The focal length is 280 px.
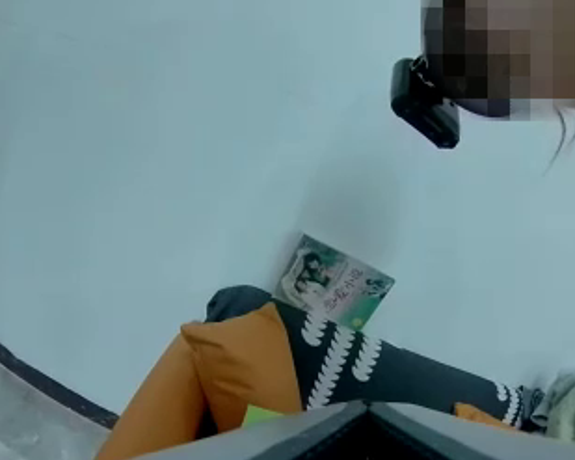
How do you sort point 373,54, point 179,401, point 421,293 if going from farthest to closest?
point 421,293 → point 373,54 → point 179,401

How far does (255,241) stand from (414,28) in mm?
529

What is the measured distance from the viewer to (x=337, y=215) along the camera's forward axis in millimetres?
542

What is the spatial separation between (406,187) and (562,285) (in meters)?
0.555

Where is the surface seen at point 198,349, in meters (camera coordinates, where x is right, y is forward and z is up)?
(-0.134, 0.390, -0.166)

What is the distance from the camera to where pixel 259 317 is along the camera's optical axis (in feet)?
1.604

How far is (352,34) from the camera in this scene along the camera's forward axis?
0.481 metres

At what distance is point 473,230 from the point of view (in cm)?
52.0

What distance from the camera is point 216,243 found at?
1.874 ft

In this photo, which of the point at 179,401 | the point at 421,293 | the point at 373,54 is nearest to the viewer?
the point at 179,401

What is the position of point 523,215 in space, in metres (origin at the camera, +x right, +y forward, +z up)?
(0.536, 0.502, 0.049)

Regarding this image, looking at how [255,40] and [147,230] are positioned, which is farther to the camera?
[147,230]

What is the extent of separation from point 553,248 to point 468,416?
0.489m

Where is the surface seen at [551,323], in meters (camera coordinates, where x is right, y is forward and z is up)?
(0.731, 0.536, -0.256)

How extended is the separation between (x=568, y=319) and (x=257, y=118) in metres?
0.982

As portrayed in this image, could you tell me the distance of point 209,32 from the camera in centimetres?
50.2

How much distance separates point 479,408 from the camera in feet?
1.750

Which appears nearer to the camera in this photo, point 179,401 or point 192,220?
point 179,401

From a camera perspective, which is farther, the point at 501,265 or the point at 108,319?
the point at 108,319

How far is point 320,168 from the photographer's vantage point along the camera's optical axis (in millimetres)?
530

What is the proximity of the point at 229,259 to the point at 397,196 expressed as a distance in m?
0.357

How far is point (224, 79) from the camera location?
516 mm

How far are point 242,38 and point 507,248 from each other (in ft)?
2.352
